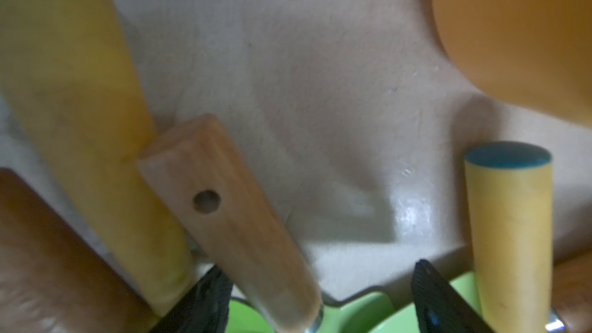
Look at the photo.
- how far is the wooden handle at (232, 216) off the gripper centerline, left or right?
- 27 mm to the left
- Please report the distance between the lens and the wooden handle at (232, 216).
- Around 66 mm
